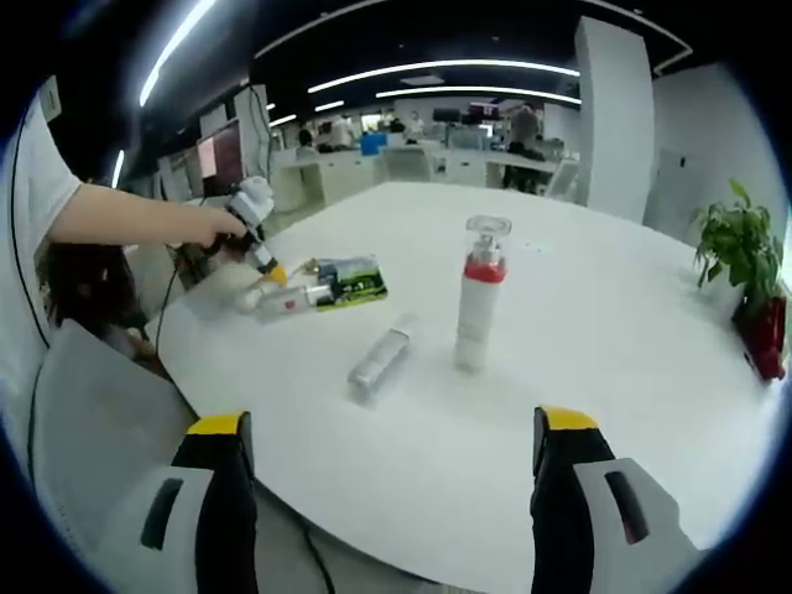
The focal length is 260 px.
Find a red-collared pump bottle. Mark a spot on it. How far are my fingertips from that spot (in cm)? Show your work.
Where the fingertips would meet: at (414, 405), depth ≈ 12.8 cm
Red-collared pump bottle: at (485, 260), depth ≈ 21.7 cm
Ahead = object depth - fingertip depth = 21.7 - 12.8 = 8.9 cm
Right of the fingertips ≈ 7.0 cm
Down from the fingertips ≈ -8.8 cm
Straight-line distance = √(ahead² + right² + down²) = √(8.9² + 7.0² + (-8.8)²) = 14.3 cm
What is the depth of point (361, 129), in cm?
481.8
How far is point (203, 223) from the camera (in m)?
0.301
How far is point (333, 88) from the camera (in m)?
4.141
